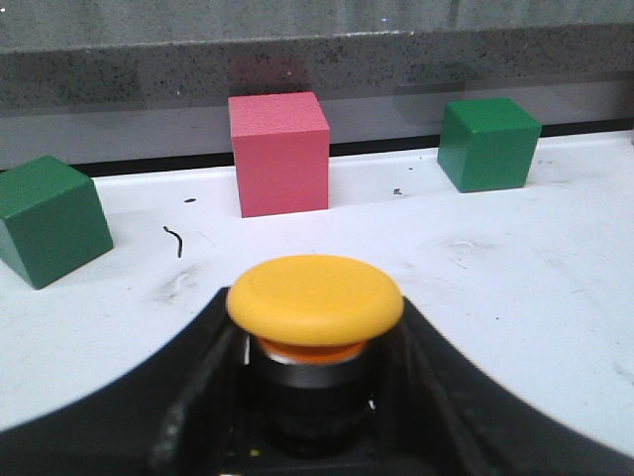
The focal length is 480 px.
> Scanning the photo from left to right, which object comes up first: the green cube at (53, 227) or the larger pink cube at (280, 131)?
the green cube
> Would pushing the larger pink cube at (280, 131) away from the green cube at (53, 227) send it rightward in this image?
yes
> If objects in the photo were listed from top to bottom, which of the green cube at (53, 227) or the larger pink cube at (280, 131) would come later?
the green cube
